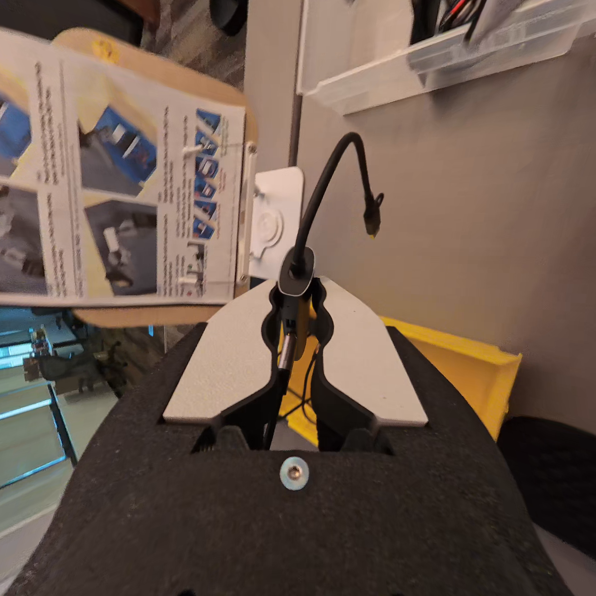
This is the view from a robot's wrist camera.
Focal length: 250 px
<question>how far away is the spot at column 66, row 87 from the camera in this shot
A) 48.2 cm B) 27.4 cm</question>
<answer>B</answer>
<question>For this image, determine the depth of the spot at column 189, row 333.
A) 30.0 cm B) 8.9 cm C) 4.8 cm D) 16.3 cm</question>
<answer>B</answer>
<question>Estimate the distance between the camera and the spot at column 412, row 138.
A) 23.7 cm B) 15.8 cm C) 35.4 cm D) 10.6 cm</question>
<answer>C</answer>
<question>How much farther from the camera is the spot at column 352, row 200 than the spot at column 16, row 258?
A) 12.7 cm B) 21.2 cm</question>
<answer>A</answer>
<question>Is the separation between the spot at column 118, row 251 and the camera under 20 cm?
A) Yes B) No</question>
<answer>B</answer>
